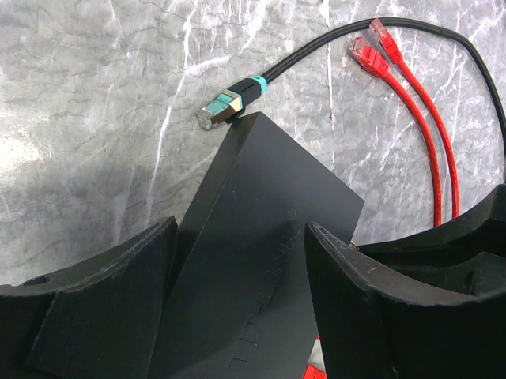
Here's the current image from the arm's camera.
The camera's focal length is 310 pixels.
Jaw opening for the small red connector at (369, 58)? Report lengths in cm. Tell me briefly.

The small red connector at (369, 58) is approximately 1.5 cm in width.

